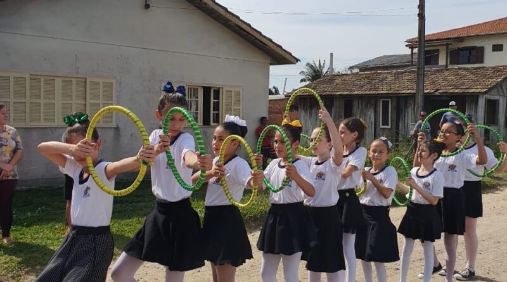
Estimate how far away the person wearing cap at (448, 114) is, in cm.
716.0
